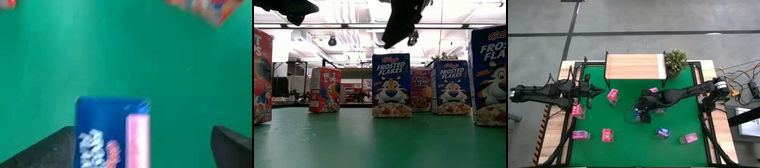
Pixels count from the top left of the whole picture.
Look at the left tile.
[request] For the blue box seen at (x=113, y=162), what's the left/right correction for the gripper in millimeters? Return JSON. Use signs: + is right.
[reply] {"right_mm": -17}
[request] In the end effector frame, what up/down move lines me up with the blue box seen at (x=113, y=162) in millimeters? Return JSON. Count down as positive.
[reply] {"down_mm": 20}
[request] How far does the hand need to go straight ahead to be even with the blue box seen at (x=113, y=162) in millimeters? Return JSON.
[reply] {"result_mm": 11}
